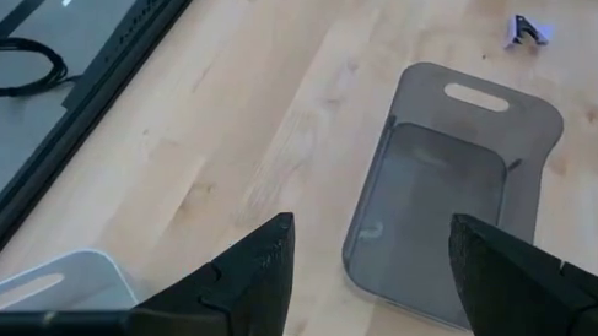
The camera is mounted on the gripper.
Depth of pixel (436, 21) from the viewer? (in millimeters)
449
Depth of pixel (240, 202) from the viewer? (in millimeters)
362
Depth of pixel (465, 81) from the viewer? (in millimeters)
325
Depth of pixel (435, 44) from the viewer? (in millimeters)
436
